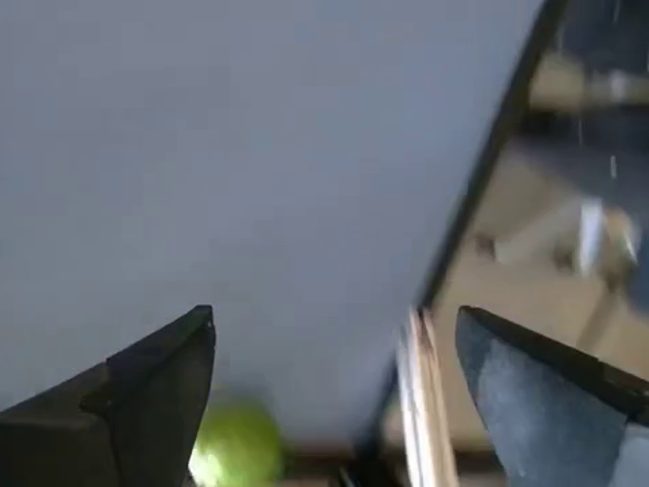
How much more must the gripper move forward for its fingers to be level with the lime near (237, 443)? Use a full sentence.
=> The fingertips would draw level with the lime near (237, 443) after a forward move of 3.7 in.
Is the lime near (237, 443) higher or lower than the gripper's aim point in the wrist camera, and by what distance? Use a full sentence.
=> In end-effector coordinates, the vertical delta from the gripper's pointing axis to the lime near (237, 443) is 5.1 in down.
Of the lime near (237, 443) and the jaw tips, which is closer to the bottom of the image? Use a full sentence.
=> The lime near (237, 443) is closer to the bottom edge than the jaw tips.
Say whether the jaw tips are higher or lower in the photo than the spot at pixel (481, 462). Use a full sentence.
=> The jaw tips are higher in the photo.
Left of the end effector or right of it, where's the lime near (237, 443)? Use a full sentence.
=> Measured against the claw, the lime near (237, 443) lies left.
